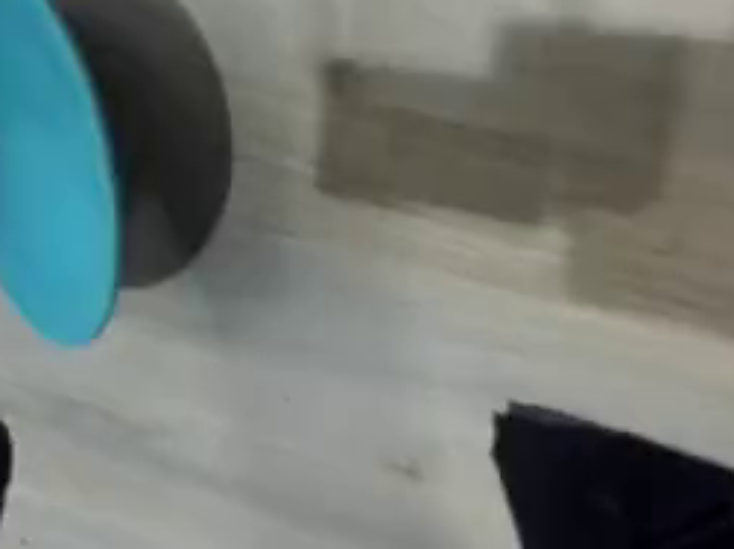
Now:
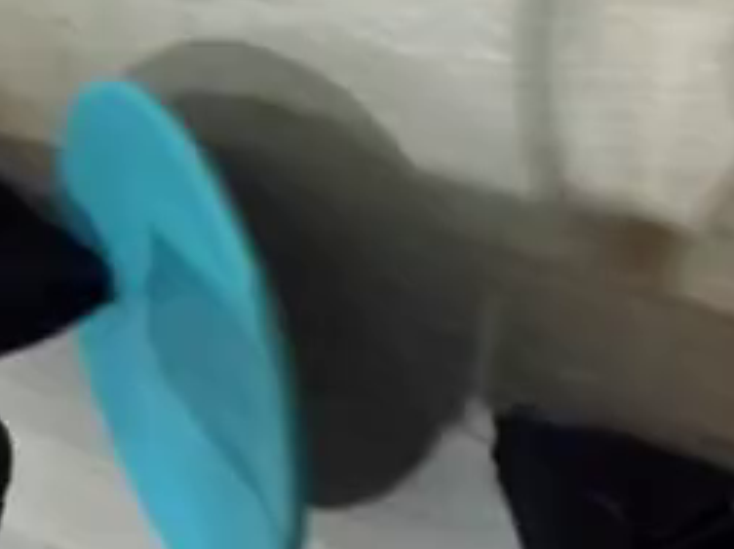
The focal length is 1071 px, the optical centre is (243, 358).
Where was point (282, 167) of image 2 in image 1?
[109, 28]
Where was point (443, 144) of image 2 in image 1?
[217, 10]
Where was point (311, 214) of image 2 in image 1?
[130, 63]
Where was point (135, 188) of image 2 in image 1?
[3, 40]
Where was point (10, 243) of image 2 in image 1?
out of view
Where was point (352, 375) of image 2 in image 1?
[161, 182]
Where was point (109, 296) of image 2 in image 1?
out of view
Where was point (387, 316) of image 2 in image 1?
[184, 136]
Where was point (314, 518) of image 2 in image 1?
[136, 297]
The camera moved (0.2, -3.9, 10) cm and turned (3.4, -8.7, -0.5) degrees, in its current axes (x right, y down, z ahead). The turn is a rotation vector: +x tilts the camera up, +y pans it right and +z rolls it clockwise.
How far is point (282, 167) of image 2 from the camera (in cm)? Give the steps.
Same point in image 1: (109, 28)
Lens distortion: small
Without the rotation = (109, 28) rotated by (-3.4, 8.7, 0.5) degrees = (276, 98)
Disparity in y = 98 - 167 = -69 px
Pixels from centre = 98 - 358 = -260 px
Depth = (focal length * move down - pixels from centre * move ahead) / disparity = (1071 * (-3.9) - (-260) * 10) / (-69) = (-4176.9 - (-2600)) / (-69) = -1576.9 / (-69) = 22.9 cm
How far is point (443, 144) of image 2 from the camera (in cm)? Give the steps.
Same point in image 1: (217, 10)
Lens distortion: small
Without the rotation = (217, 10) rotated by (-3.4, 8.7, 0.5) degrees = (382, 77)
Disparity in y = 77 - 144 = -67 px
Pixels from centre = 77 - 358 = -281 px
Depth = (focal length * move down - pixels from centre * move ahead) / disparity = (1071 * (-3.9) - (-281) * 10) / (-67) = (-4176.9 - (-2810)) / (-67) = -1366.9 / (-67) = 20.4 cm
